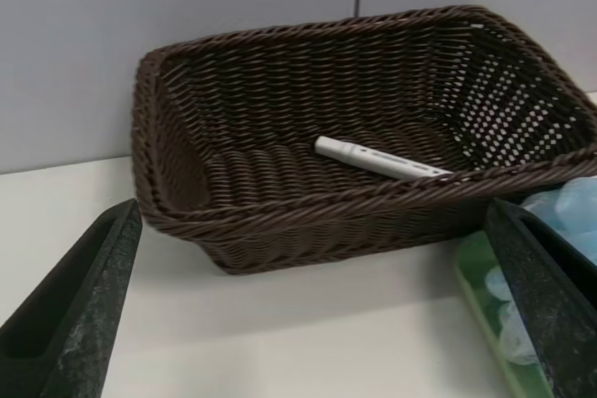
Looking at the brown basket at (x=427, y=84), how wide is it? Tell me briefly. Roughly 0.191 meters.
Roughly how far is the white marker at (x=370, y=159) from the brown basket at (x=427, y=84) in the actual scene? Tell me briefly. About 0.101 meters.
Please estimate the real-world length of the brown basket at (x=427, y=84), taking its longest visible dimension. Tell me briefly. 0.297 meters, roughly.
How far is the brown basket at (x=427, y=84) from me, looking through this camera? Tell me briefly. 0.419 meters.
